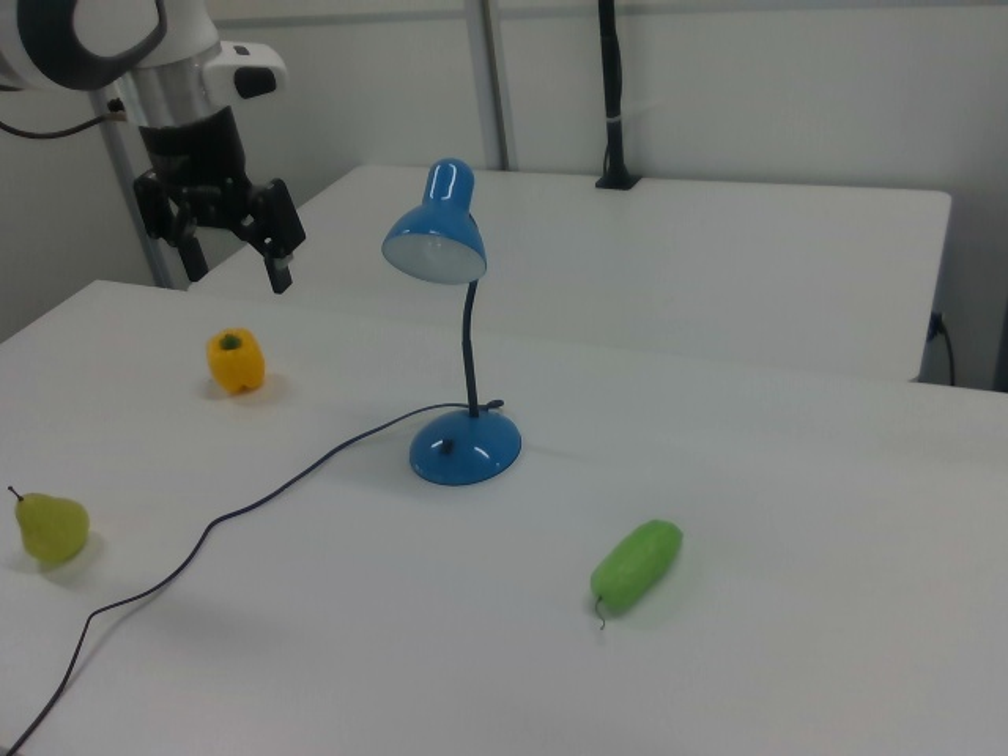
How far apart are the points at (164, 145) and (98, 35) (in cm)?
13.4
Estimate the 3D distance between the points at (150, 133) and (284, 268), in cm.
15.4
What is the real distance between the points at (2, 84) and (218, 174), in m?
0.167
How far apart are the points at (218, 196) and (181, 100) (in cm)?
9.6
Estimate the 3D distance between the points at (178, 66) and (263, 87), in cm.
6.9
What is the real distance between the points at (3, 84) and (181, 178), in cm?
14.6
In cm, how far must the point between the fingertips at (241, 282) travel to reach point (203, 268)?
4.5
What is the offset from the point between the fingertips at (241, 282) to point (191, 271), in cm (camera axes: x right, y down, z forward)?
-4.6, -1.0, 0.0
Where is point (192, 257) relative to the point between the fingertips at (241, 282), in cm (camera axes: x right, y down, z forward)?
-4.5, -2.3, -0.1
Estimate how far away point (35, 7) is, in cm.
60.3
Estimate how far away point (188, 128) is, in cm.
77.3
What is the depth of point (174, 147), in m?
0.757
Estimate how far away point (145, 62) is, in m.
0.709
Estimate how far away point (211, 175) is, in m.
0.777
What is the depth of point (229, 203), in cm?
80.7
